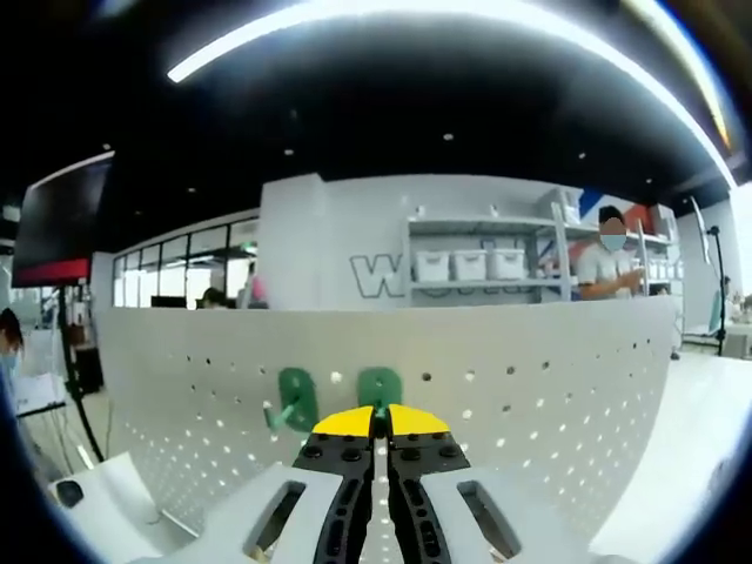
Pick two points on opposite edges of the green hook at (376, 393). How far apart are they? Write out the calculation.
Physical size ≈ 2.5 cm
Opposite edges: (357, 393), (401, 393)
Apparent size = 401 − 357 = 44 px
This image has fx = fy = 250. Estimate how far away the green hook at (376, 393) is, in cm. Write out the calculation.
Depth = focal length × physical size ÷ apparent size = 250 × 2.5 ÷ 44 = 14.2 cm
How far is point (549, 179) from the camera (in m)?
2.48
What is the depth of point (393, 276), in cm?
266.8
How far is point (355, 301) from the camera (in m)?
2.71
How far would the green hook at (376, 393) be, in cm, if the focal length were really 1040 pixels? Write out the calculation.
Depth = focal length × physical size ÷ apparent size = 1040 × 2.5 ÷ 44 = 59.1 cm
